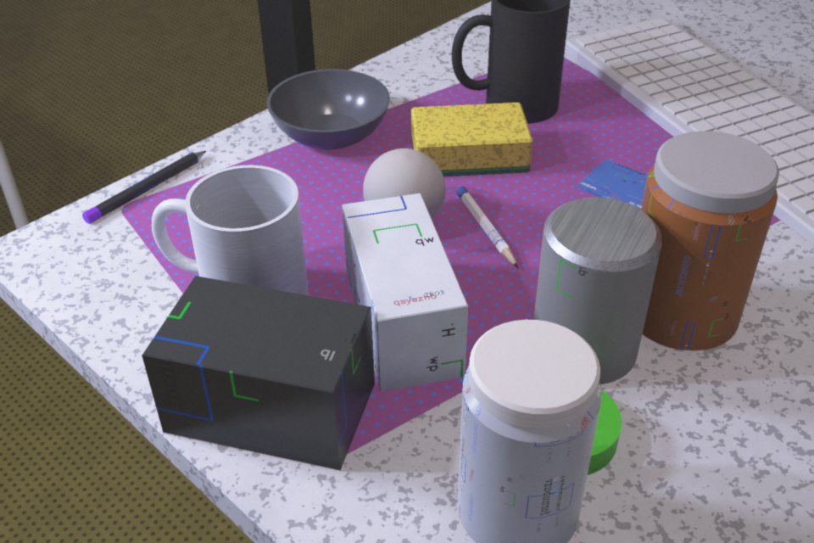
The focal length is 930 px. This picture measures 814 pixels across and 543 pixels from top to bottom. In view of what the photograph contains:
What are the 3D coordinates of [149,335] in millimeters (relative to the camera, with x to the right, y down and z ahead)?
(-187, 46, 677)

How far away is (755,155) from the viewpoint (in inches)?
23.73

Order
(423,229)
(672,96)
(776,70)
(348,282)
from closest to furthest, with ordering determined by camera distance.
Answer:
(423,229) < (348,282) < (672,96) < (776,70)

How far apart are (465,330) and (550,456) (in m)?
0.158

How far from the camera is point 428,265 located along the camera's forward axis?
24.78 inches

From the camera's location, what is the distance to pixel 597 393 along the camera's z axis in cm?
48.1

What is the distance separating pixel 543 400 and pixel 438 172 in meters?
0.321

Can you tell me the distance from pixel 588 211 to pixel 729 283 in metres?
0.107

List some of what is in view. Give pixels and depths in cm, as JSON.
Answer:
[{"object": "pen", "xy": [141, 187], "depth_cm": 80.3}, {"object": "pencil", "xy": [486, 225], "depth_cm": 75.8}]

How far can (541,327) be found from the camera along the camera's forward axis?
1.619ft

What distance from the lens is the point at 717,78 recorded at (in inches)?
36.28

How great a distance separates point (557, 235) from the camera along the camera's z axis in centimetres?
58.4

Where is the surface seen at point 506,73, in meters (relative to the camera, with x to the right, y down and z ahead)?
(0.092, -0.184, 0.864)

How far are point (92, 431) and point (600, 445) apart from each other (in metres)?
1.411

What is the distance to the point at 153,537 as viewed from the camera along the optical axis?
62.78 inches

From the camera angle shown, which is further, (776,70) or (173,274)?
(776,70)

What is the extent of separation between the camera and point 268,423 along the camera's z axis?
57.1cm

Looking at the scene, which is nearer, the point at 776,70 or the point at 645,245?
the point at 645,245
